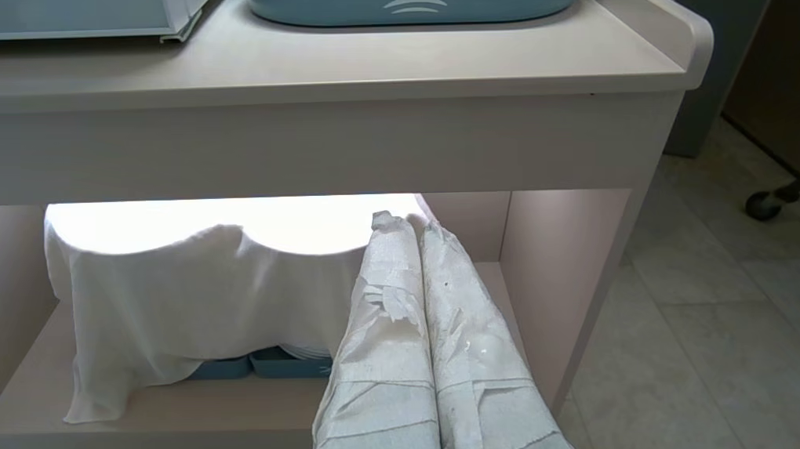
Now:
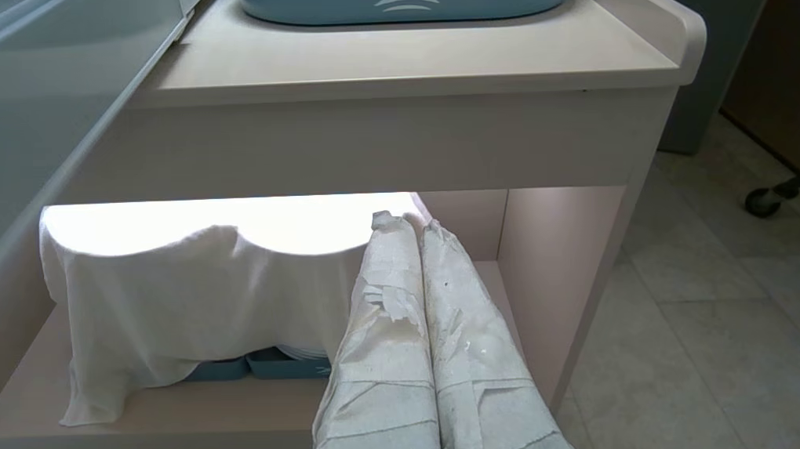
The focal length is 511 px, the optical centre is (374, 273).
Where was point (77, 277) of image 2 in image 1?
[82, 275]
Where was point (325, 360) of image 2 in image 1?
[328, 360]
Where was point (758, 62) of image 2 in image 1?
[760, 65]
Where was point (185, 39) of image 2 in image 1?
[192, 39]
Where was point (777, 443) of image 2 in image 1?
[776, 446]
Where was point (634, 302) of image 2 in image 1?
[634, 304]
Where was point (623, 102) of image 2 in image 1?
[629, 106]
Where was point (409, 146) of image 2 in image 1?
[416, 148]
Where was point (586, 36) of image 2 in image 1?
[593, 40]
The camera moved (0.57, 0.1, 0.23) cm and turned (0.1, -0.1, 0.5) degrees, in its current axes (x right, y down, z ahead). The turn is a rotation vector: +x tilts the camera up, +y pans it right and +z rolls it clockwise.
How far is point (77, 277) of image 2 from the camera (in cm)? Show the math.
Match in image 1: (82, 275)
Lens distortion: small
Corrected for the turn = (82, 275) rotated by (-0.1, 0.1, -0.5) degrees = (83, 278)
Shift in x = 83 - 77 = 6 px, too small to triangulate
Estimated depth ≈ 65.6 cm
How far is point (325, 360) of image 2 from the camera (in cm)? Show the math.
Match in image 1: (328, 360)
Lens distortion: small
Corrected for the turn = (328, 360) rotated by (-0.1, 0.1, -0.5) degrees = (330, 361)
Shift in x = 330 - 325 = 5 px, too small to triangulate
Estimated depth ≈ 75.0 cm
